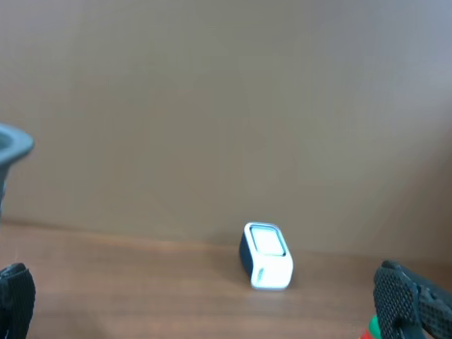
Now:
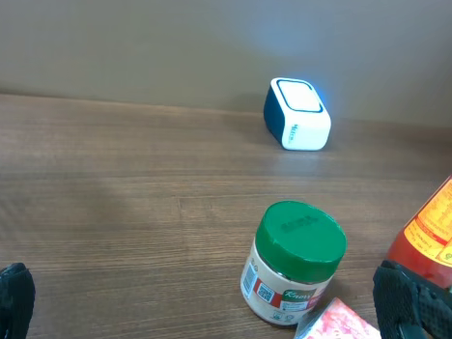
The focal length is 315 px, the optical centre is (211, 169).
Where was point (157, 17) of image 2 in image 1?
[157, 174]
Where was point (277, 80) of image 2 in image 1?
[250, 226]
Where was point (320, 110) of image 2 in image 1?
[283, 253]
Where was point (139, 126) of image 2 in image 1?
[133, 261]
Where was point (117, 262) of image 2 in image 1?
out of view
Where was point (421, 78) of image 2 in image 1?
[374, 222]
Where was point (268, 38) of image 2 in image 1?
[244, 190]
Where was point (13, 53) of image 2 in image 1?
[40, 195]
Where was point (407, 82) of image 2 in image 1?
[362, 225]
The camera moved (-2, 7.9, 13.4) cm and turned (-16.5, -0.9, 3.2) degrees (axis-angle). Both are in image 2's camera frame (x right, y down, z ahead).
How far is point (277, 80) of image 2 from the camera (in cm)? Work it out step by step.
Same point in image 1: (250, 226)
Lens distortion: small
Without the rotation = (250, 226) rotated by (16.5, 0.9, -3.2) degrees = (255, 132)
Shift in y = 132 − 80 = 52 px
Pixels from centre = 132 − 169 = -37 px
Depth = (focal length × move down − pixels from centre × move ahead) ÷ shift = (315 × 7.9 − (-37) × 13.4) ÷ 52 = (2488.5 − (-495.8)) ÷ 52 = 2984.3 ÷ 52 = 57.4 cm
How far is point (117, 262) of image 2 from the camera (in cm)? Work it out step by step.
Same point in image 1: out of view, so can't triangulate
Depth ≈ 28.9 cm
